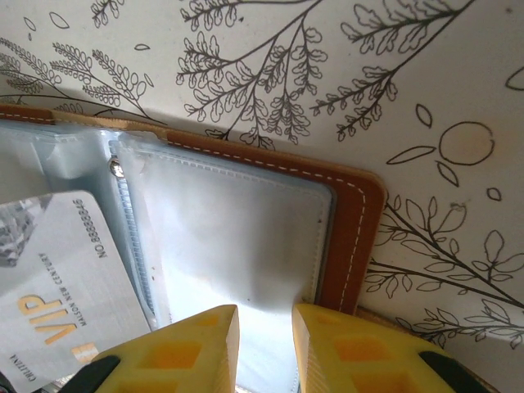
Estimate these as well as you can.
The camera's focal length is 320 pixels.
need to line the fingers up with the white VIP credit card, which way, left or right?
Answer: Going by the photo, left.
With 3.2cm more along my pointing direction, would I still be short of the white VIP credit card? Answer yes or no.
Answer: No.
